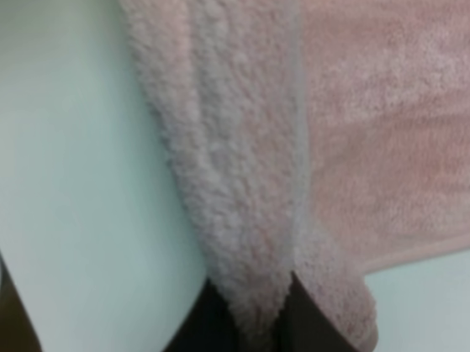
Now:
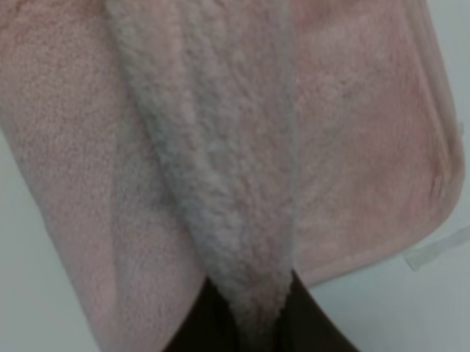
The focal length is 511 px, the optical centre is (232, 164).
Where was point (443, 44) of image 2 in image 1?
out of view
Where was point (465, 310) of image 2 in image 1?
out of view
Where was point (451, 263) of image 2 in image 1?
out of view
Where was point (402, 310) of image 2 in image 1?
out of view
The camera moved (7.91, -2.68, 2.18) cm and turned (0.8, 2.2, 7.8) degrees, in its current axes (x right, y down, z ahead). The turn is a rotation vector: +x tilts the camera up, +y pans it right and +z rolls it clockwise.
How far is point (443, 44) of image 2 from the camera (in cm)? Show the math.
In image 1: out of view, so can't triangulate
Depth ≈ 20.7 cm
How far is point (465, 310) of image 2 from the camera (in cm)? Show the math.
In image 1: out of view, so can't triangulate
Depth ≈ 23.7 cm
